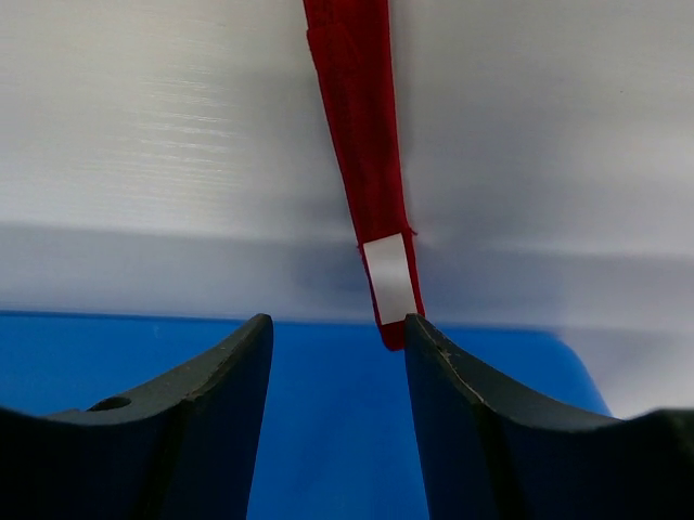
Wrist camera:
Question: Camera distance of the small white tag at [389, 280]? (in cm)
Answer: ~15.3 cm

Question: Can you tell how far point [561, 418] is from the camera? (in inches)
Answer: ~2.5 in

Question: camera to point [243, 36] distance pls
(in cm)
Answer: ~9.3 cm

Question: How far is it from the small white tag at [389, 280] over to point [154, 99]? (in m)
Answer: ~0.092 m

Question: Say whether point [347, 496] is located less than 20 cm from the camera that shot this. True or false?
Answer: True

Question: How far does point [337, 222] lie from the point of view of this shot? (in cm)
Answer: ~14.3 cm

